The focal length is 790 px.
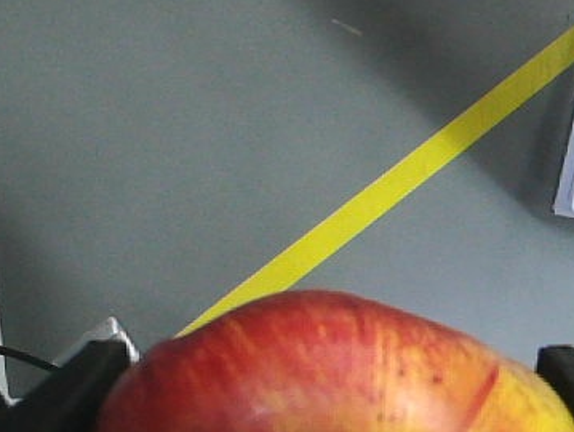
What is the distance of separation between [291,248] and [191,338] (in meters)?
1.114

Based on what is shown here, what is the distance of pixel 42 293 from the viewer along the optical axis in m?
1.303

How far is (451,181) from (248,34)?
0.505 m

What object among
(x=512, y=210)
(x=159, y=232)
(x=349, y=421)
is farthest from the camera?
(x=159, y=232)

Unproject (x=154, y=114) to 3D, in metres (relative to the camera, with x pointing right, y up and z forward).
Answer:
(-0.238, 0.183, 1.431)

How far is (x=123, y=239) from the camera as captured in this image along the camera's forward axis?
4.299 feet

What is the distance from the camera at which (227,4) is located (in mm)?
1532

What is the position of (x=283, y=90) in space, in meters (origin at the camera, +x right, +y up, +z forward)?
(-0.006, 0.223, 1.395)

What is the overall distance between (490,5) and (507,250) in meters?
0.492

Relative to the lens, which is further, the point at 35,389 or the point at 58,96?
the point at 58,96

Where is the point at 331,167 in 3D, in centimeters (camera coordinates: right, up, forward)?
(7.3, 8.1, 129.2)

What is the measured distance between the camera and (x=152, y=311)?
1231 millimetres

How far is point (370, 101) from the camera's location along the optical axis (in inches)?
52.79

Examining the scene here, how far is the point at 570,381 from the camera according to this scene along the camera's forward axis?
10.7 centimetres

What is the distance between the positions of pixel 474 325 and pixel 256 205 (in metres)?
0.401

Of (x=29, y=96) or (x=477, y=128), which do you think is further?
(x=29, y=96)

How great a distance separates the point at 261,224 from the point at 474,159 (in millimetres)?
355

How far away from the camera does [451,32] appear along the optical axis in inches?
54.21

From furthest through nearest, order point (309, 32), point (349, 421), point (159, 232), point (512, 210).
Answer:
point (309, 32), point (159, 232), point (512, 210), point (349, 421)

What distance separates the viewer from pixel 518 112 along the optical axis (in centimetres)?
126.0

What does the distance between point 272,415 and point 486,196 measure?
1.157 metres

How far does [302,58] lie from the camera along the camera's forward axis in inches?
56.01
